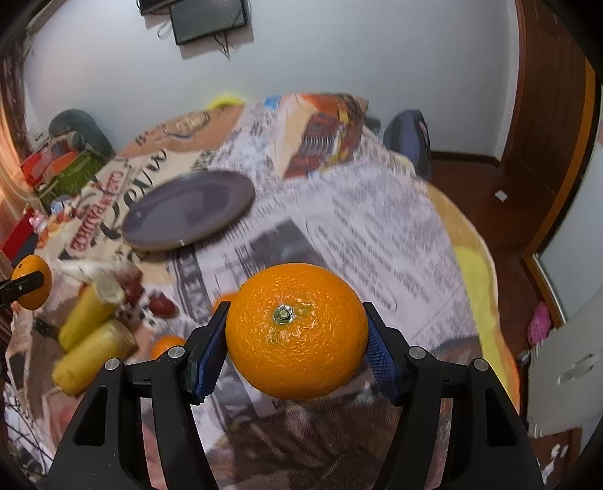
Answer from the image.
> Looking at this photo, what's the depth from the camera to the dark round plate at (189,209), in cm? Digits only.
29.9
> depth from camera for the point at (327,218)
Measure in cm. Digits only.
25.2
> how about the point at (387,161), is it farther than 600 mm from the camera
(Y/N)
N.
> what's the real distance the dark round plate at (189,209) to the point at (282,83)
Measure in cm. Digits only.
114.1
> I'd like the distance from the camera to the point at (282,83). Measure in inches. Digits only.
41.1
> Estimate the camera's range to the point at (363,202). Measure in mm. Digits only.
263
